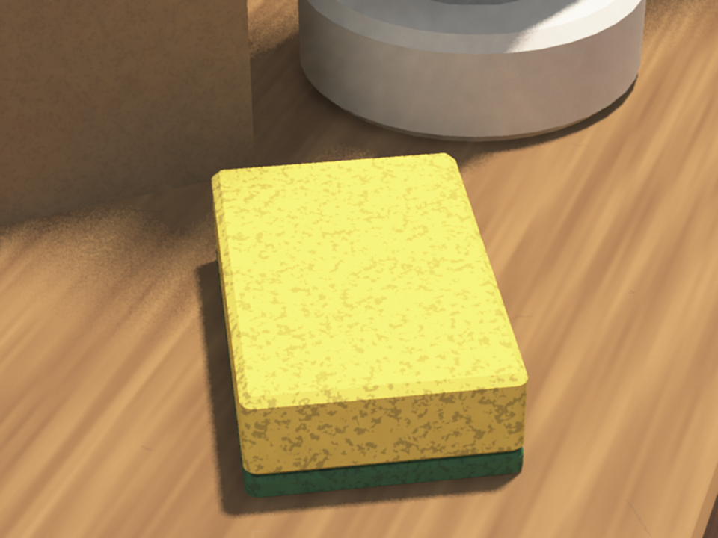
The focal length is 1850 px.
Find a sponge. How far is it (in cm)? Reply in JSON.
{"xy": [363, 327], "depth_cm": 41.8}
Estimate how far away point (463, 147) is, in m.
0.54
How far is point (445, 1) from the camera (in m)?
0.54
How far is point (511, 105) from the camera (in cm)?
53.0
